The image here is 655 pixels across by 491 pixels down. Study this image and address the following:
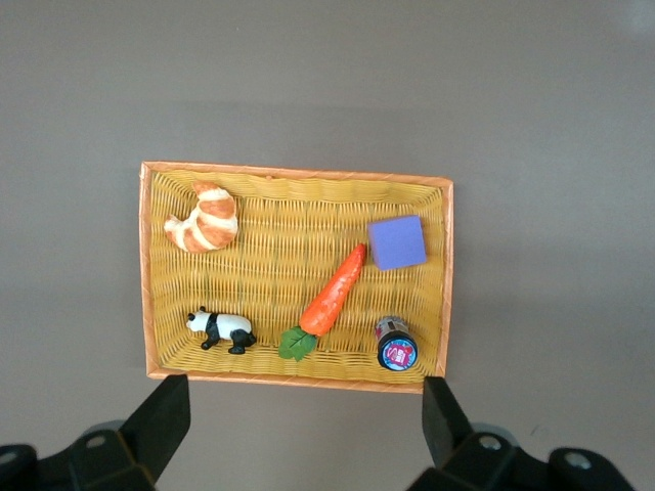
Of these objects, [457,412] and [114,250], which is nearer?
[457,412]

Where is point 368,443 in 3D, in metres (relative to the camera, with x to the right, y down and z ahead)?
(0.058, 0.295, 0.602)

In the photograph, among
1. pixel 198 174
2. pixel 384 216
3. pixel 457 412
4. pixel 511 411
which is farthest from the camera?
pixel 511 411

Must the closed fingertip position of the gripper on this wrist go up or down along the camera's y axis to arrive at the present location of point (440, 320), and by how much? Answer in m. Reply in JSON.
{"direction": "down", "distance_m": 0.029}

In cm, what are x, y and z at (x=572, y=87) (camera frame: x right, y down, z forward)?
(33.5, -22.5, 54.5)

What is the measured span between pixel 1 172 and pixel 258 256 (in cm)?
38.2

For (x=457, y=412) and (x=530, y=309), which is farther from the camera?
(x=530, y=309)

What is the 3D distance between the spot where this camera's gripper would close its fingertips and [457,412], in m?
0.066

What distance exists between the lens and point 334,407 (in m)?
0.595

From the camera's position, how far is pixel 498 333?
0.583 meters

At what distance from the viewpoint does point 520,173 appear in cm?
55.7

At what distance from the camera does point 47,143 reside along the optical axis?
552mm

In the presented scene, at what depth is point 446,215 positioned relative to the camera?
498 millimetres

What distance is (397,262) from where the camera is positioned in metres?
0.499

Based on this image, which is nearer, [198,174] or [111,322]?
[198,174]

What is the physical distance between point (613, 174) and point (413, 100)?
30.3 centimetres

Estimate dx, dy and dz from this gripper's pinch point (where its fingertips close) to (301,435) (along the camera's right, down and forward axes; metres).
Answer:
(-0.034, 0.220, 0.436)

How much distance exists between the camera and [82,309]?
57.9 cm

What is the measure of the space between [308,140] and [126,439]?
487 millimetres

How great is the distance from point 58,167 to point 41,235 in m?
0.102

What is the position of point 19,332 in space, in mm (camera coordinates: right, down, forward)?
(-460, 123, 582)

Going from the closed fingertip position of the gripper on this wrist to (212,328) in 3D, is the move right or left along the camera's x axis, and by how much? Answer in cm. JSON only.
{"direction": "left", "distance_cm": 15.2}

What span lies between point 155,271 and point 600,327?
0.640 metres

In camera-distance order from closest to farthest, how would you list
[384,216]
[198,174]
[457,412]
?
[457,412]
[198,174]
[384,216]

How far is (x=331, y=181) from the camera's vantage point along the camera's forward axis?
50.3 centimetres

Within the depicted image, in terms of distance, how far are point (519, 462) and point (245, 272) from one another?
1.629 ft

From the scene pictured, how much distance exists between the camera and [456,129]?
551 mm
